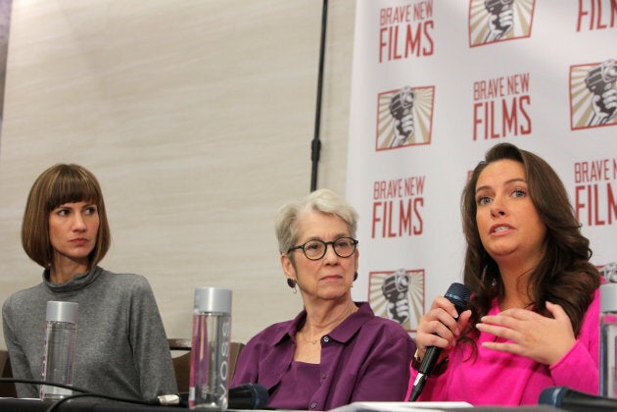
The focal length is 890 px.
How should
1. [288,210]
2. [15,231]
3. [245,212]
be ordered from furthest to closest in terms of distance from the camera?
[15,231]
[245,212]
[288,210]

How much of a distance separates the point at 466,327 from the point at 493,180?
0.42 metres

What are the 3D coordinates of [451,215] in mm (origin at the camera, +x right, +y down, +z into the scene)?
(529, 34, 3289)

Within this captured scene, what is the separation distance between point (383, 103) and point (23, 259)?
2.46 meters

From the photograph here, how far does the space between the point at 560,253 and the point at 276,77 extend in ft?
6.95

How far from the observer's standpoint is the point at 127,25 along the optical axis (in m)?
4.84

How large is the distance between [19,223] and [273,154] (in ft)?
5.76

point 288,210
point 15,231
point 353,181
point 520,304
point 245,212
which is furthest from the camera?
point 15,231

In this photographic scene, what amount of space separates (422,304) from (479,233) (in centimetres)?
75

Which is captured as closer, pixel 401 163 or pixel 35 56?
pixel 401 163

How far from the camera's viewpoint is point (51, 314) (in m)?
2.09

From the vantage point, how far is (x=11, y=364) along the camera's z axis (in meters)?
3.23

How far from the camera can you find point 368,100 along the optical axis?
11.8ft

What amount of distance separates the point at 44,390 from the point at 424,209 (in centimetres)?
176

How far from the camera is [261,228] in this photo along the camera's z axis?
13.6 feet

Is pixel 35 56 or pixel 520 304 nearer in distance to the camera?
pixel 520 304

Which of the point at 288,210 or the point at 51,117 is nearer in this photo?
the point at 288,210

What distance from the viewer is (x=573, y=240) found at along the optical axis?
2367 millimetres

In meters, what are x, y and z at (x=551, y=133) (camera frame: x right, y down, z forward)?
(0.84, -0.25, 3.09)

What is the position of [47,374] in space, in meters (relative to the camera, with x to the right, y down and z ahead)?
(-0.62, 0.40, 2.10)

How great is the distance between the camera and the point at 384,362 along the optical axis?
2.66 meters

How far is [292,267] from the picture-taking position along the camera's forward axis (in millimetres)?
2973

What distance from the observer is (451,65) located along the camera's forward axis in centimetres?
339
